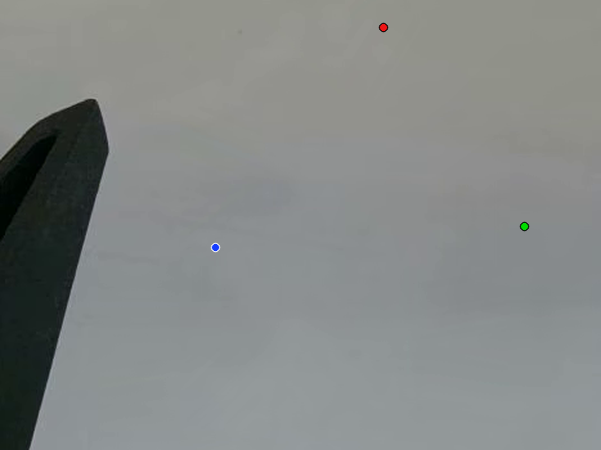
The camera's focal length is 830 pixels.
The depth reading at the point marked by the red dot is 50 cm.
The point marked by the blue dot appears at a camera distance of 37 cm.
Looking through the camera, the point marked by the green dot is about 37 cm away.
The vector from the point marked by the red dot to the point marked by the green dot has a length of 18 cm.
